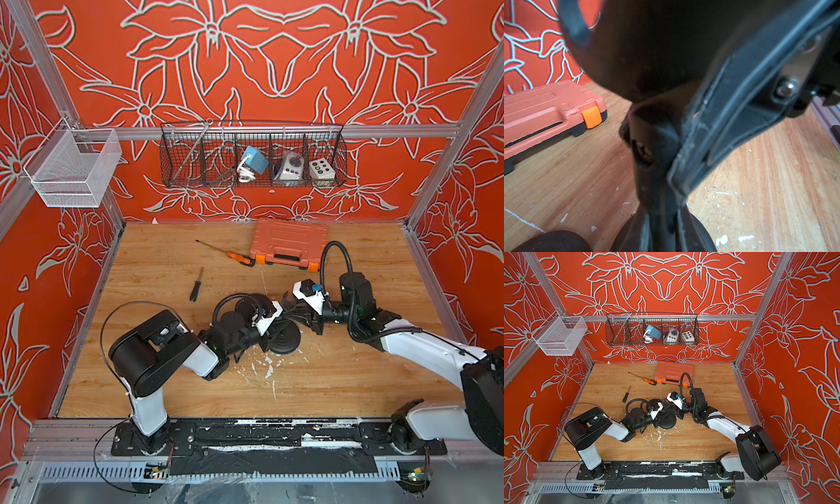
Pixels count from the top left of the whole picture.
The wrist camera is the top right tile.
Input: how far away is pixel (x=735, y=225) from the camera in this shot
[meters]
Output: About 0.184 m from the camera.
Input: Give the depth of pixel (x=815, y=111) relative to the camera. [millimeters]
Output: Somewhere near 409 mm.
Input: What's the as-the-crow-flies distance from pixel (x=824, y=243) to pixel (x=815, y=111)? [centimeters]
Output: Estimated: 35.5 cm.
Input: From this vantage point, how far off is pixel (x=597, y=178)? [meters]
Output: 0.219 m, roughly.
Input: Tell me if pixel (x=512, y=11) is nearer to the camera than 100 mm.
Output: No
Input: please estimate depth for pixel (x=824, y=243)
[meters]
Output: 0.176 m.
